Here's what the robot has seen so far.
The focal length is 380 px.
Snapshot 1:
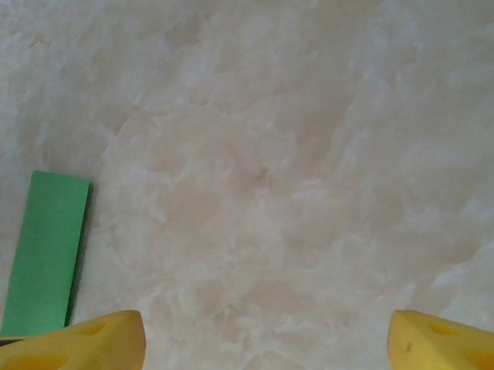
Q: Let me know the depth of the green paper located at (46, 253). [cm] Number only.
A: 33.8
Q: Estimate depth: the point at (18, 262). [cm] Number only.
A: 35.8
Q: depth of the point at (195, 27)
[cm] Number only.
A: 28.1
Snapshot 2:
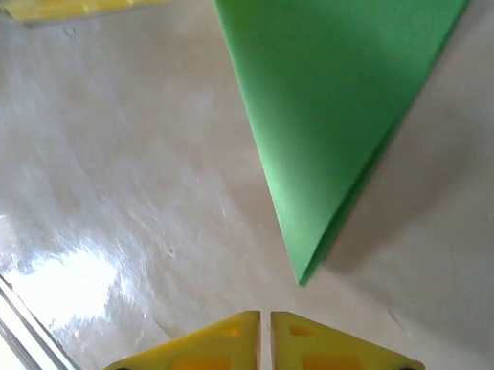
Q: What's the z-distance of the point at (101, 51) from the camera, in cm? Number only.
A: 14.2
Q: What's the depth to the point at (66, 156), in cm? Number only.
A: 17.3
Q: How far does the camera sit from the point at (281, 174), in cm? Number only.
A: 10.8
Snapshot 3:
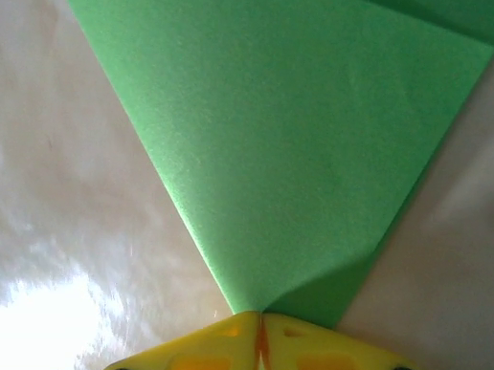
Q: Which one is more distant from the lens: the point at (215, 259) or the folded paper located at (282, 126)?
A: point at (215, 259)
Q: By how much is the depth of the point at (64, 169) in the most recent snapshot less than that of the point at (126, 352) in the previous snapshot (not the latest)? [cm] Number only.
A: 7.0
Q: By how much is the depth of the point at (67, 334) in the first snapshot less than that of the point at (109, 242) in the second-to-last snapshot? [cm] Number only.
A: 9.1
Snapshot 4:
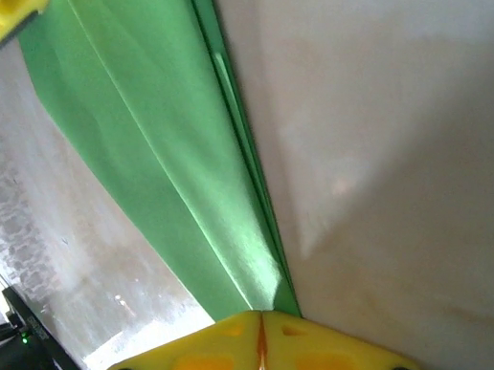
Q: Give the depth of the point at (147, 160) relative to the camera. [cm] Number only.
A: 10.3
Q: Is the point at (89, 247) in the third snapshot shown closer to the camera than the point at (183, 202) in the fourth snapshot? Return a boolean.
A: false
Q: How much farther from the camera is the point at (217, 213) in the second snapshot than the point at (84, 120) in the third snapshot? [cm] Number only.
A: 2.5
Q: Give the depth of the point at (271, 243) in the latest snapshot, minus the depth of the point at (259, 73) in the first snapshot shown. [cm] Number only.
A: -16.6
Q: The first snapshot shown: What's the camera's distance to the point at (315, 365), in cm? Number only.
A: 19.9
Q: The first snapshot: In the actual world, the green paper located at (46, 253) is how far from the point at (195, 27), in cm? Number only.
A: 23.2
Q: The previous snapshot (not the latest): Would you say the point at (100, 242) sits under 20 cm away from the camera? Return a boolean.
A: true
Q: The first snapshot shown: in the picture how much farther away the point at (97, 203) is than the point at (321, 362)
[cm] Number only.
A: 11.3
